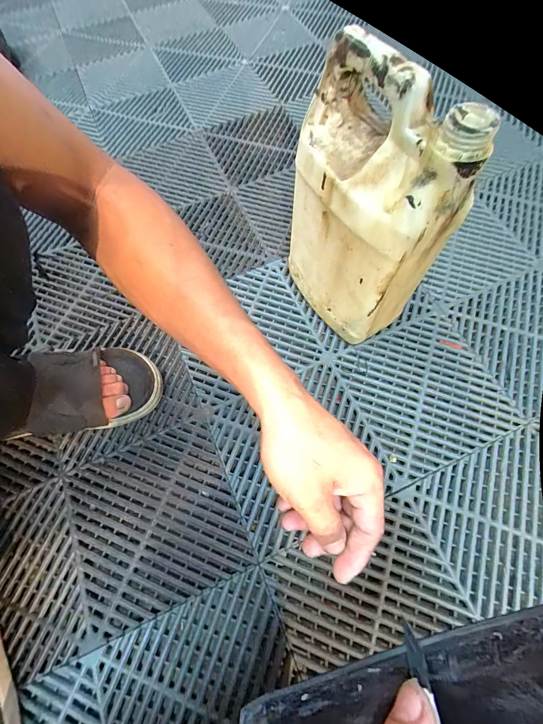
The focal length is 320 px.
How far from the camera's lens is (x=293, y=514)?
9.86 inches

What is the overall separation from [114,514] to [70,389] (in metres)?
0.170

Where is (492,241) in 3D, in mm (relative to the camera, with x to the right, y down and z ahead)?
(380, -207, 552)

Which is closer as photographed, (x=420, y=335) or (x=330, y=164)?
(x=330, y=164)

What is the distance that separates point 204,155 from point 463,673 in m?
0.853

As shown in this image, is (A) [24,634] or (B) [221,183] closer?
(A) [24,634]

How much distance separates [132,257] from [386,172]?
22.6 centimetres

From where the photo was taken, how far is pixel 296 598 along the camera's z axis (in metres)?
0.366

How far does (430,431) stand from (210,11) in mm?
1532

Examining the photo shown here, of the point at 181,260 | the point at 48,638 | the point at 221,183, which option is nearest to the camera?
the point at 181,260

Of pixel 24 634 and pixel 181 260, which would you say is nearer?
pixel 181 260

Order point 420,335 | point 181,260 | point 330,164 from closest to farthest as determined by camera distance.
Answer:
point 181,260 → point 330,164 → point 420,335

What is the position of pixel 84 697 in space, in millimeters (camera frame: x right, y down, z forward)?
(-197, 352, 337)

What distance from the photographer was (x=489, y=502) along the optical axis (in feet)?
1.315

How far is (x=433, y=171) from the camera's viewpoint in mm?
254

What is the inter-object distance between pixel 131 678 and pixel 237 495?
8.26 inches

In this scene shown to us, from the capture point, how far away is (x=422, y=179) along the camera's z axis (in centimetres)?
26.4

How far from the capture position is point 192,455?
437 millimetres

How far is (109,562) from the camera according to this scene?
0.389 metres

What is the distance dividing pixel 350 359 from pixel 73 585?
45.5 cm

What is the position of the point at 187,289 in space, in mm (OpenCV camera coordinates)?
(-65, -56, 248)

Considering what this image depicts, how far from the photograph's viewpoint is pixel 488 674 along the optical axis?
0.150m

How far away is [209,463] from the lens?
1.414 ft
